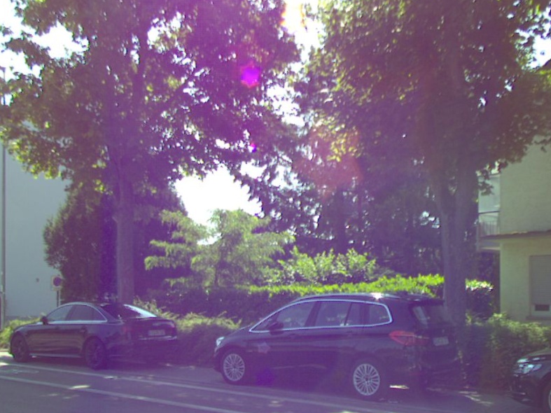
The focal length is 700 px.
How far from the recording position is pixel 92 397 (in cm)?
1032

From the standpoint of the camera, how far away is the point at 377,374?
1043cm

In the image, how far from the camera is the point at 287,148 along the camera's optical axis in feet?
125

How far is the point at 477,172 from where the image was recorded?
42.4ft

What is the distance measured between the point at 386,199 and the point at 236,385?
2561cm

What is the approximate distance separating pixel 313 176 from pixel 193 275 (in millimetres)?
12423

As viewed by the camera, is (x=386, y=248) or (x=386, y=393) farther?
(x=386, y=248)

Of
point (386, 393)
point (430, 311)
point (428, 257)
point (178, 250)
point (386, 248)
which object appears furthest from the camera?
point (428, 257)

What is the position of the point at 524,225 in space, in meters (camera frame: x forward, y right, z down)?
(20.34, 7.13, 0.55)

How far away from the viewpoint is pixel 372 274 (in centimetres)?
2533

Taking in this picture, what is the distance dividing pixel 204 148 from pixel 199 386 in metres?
8.90

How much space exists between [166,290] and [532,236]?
13.1 metres

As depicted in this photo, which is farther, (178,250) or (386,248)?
(386,248)

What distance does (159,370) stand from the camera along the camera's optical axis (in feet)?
49.0

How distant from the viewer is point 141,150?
17.3 metres

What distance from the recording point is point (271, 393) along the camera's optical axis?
1159cm

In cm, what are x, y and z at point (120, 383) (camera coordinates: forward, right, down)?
(1249, -284, 315)

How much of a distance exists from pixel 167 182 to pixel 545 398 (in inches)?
558

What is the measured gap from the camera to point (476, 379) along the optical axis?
38.5ft

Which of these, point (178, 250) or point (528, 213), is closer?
point (528, 213)

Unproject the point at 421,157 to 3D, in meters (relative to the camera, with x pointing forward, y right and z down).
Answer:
(12.96, 2.65, -0.85)

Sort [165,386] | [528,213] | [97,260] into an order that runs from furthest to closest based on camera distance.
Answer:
[97,260], [528,213], [165,386]

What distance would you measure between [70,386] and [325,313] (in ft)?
15.1
